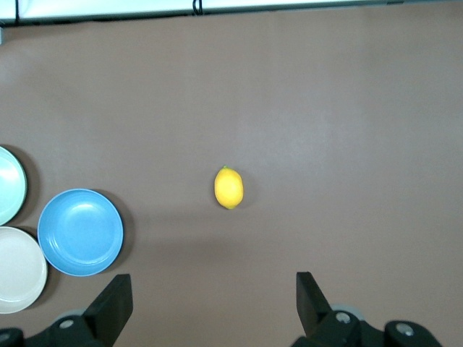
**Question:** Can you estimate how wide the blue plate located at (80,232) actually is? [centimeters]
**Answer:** Roughly 19.3 centimeters.

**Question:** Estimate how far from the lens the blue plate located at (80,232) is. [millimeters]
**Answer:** About 641 millimeters from the camera.

